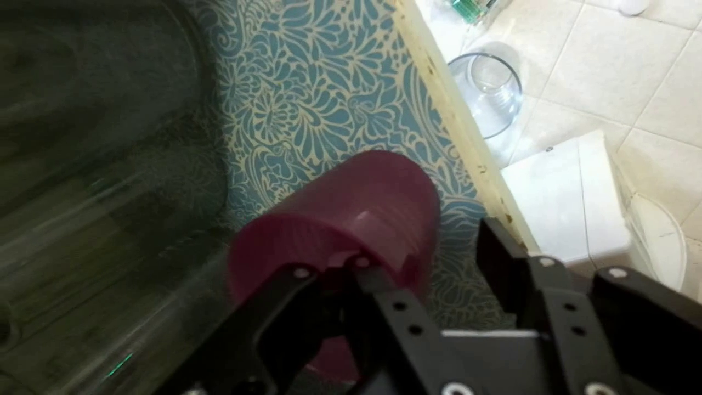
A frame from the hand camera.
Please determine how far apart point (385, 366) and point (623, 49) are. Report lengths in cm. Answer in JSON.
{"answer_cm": 50.0}
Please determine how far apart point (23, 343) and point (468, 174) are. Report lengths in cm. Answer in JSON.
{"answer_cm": 21.8}
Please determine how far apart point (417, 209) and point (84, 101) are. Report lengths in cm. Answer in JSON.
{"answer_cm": 14.5}
